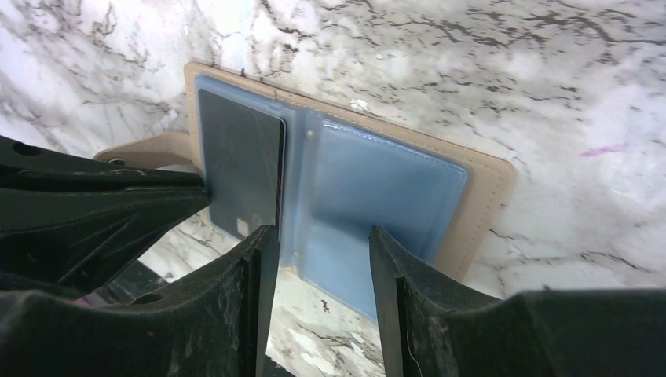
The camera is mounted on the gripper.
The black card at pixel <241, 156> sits 6 centimeters from the gripper's fingertips.
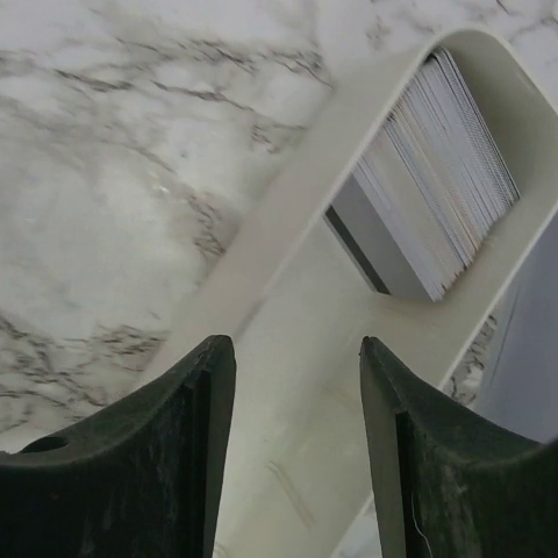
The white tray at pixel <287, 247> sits 6 centimeters from the gripper's fingertips.
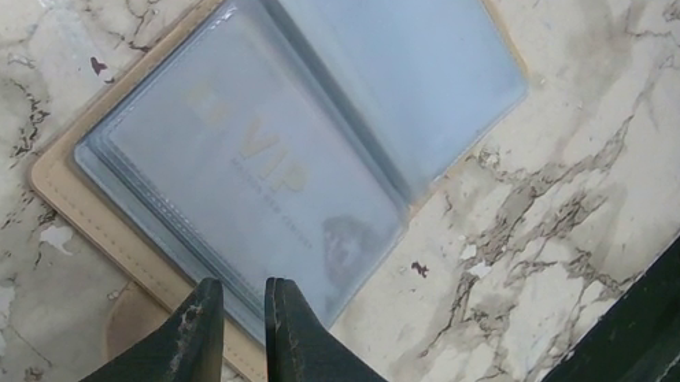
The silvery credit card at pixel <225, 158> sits 4 centimeters from the gripper's fingertips.
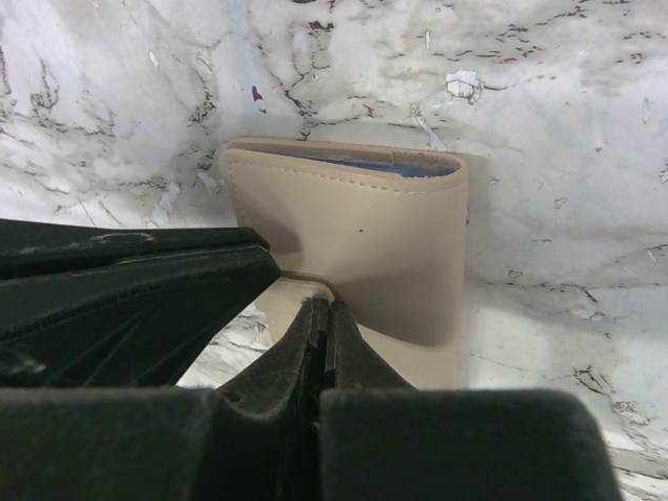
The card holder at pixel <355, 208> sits 4 centimeters from the gripper's fingertips.
